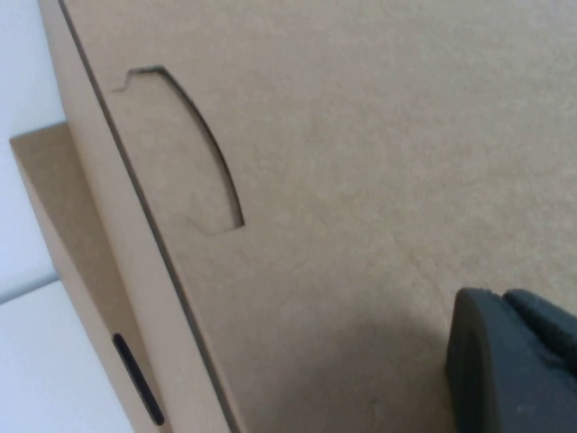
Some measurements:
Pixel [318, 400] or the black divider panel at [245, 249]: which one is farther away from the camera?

Not in this picture.

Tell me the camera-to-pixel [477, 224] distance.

0.140 m.

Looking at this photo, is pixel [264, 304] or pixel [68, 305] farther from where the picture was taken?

Pixel [68, 305].

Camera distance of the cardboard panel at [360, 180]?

0.144 m.

